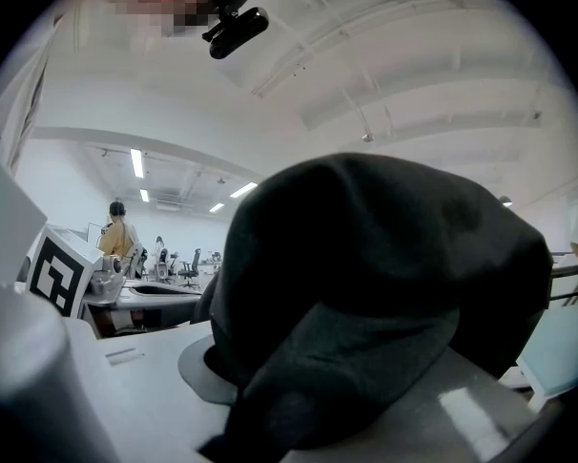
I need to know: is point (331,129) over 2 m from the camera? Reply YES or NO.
YES
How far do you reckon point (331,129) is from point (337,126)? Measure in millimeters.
around 135 mm
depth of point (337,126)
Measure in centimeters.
around 251.5 cm
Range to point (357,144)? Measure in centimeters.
around 301.7 cm
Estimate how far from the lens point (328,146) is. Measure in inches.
around 124.5 in
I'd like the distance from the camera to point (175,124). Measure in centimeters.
around 95.3 cm
